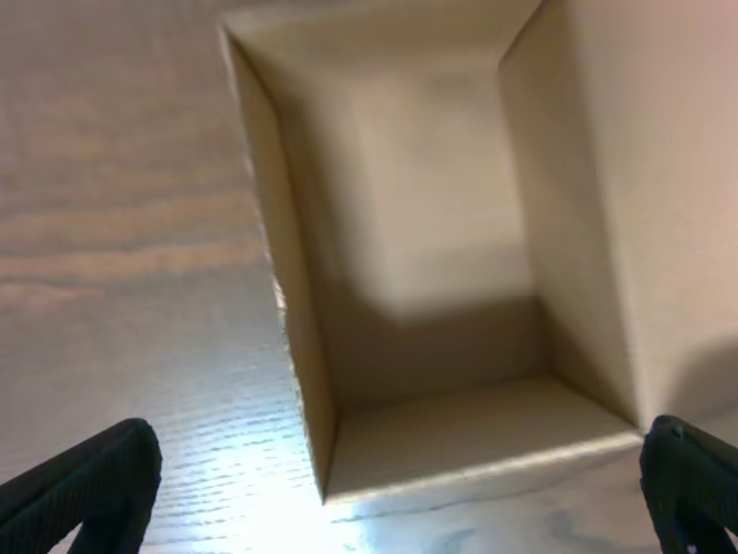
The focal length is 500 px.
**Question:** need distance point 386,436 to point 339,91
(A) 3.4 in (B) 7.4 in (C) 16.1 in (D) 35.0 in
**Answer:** B

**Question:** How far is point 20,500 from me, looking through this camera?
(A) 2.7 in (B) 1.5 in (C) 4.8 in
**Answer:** A

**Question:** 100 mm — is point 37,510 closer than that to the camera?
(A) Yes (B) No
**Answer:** A

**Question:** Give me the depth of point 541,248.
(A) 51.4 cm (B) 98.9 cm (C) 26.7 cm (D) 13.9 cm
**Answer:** C

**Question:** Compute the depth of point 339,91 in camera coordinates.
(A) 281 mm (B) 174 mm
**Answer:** A

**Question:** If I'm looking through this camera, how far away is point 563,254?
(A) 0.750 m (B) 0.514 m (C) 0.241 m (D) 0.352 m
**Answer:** C

